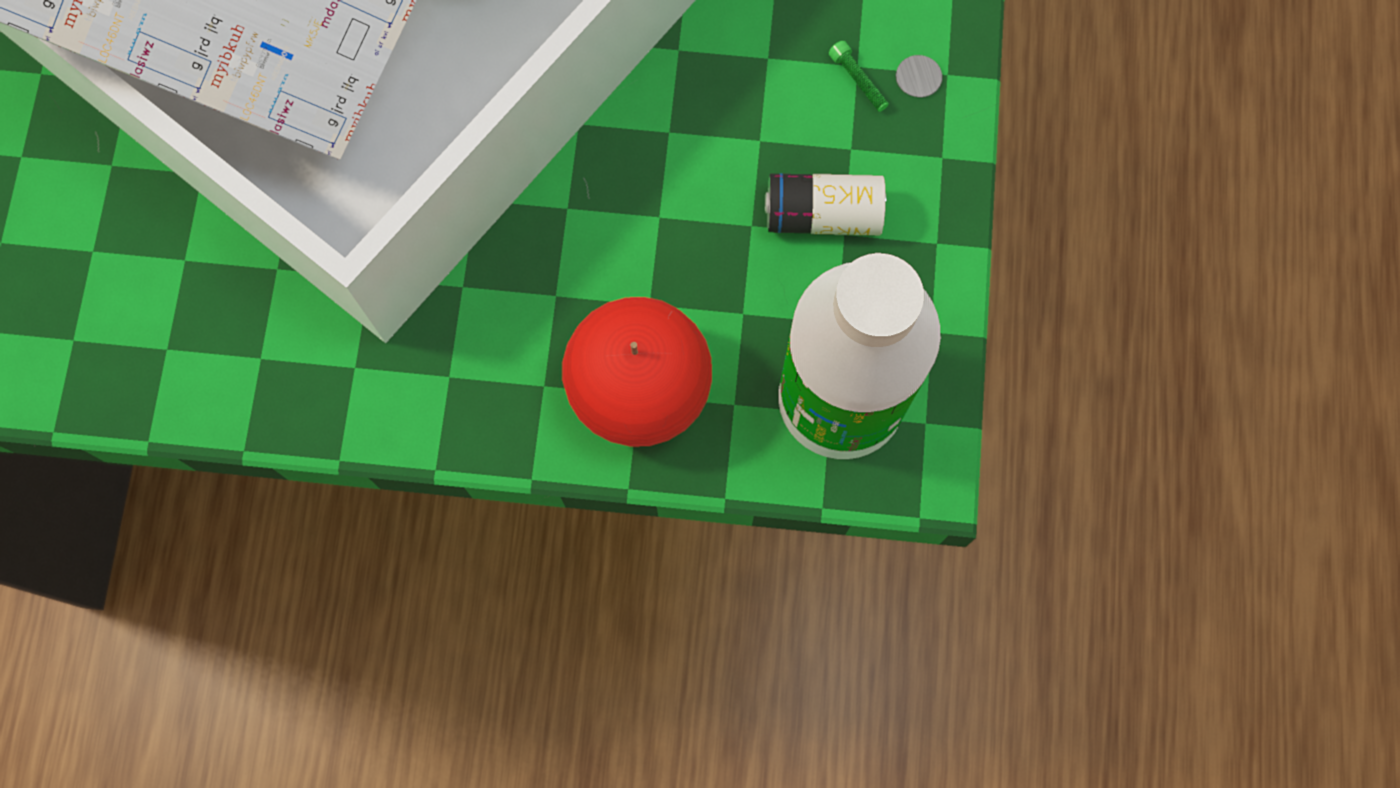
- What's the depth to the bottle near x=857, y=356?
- The bottle near x=857, y=356 lies at roughly 525 mm from the camera.
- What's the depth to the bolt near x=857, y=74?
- The bolt near x=857, y=74 lies at roughly 674 mm from the camera.
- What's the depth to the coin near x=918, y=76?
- The coin near x=918, y=76 lies at roughly 679 mm from the camera.
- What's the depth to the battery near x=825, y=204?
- The battery near x=825, y=204 lies at roughly 638 mm from the camera.
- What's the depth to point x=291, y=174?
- Point x=291, y=174 lies at roughly 665 mm from the camera.
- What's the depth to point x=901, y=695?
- Point x=901, y=695 lies at roughly 1373 mm from the camera.
